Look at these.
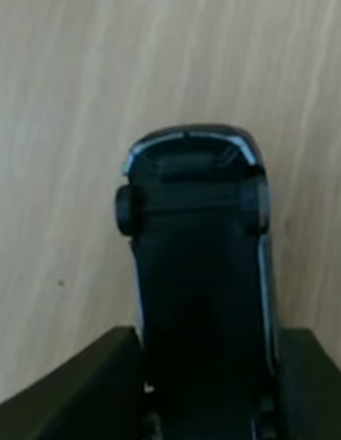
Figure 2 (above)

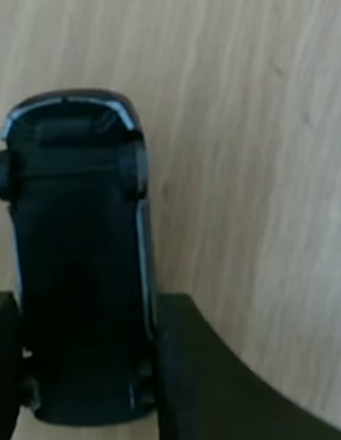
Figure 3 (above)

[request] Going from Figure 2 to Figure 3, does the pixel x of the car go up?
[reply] No.
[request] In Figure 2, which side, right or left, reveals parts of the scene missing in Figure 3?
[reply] Left.
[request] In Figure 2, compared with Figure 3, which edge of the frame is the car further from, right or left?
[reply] Left.
